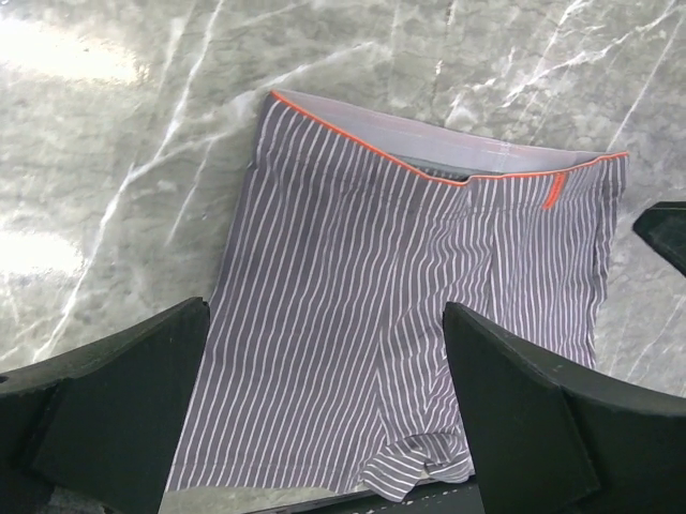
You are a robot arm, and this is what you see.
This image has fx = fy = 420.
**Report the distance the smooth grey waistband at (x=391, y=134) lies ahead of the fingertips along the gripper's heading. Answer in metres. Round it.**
0.14 metres

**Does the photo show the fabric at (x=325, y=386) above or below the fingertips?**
below

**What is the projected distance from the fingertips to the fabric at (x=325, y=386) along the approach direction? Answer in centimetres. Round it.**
3 centimetres

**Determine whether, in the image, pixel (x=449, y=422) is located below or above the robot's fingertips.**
below

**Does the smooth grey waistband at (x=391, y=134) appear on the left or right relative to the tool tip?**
right

